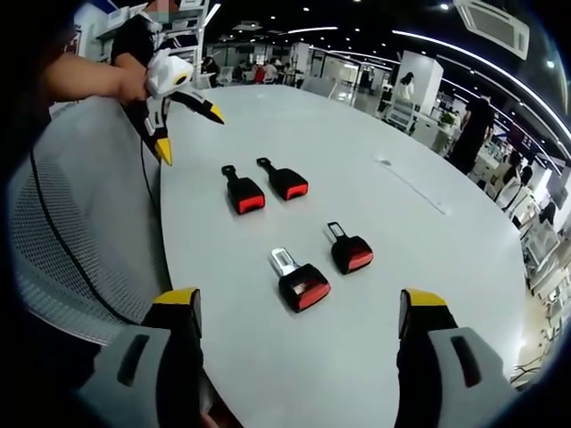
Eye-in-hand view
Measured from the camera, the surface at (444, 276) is 27.7cm away.
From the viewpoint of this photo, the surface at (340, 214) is 36.3cm away.
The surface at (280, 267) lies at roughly 26.0cm from the camera.
